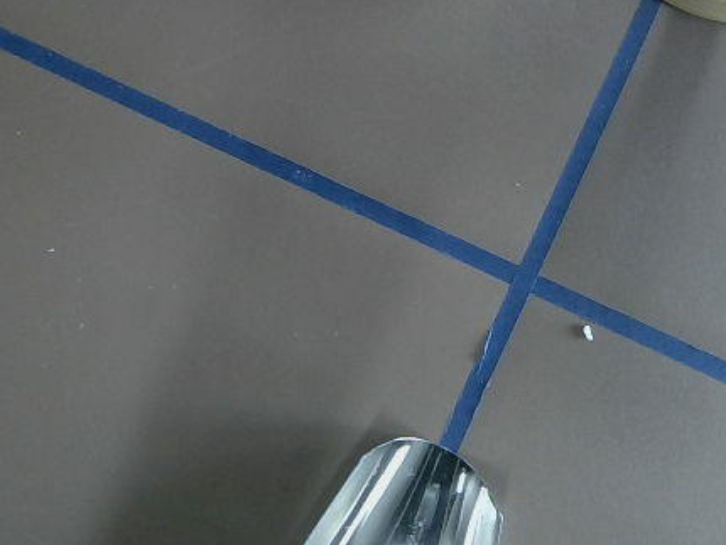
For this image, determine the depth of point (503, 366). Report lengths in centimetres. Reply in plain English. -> Relative to the camera, point (503, 366) sits at a depth of 37.5 cm.
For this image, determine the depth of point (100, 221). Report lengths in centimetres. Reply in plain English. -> Relative to the camera, point (100, 221) sits at a depth of 38.7 cm.
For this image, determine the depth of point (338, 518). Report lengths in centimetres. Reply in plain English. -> Relative to the camera, point (338, 518) sits at a depth of 35.8 cm.
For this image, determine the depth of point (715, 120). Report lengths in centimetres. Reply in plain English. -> Relative to the camera, point (715, 120) sits at a depth of 37.2 cm.
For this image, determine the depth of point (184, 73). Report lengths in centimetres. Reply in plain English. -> Relative to the camera, point (184, 73) sits at a depth of 38.7 cm.
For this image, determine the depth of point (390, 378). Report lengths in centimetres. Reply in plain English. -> Relative to the camera, point (390, 378) sits at a depth of 37.8 cm.
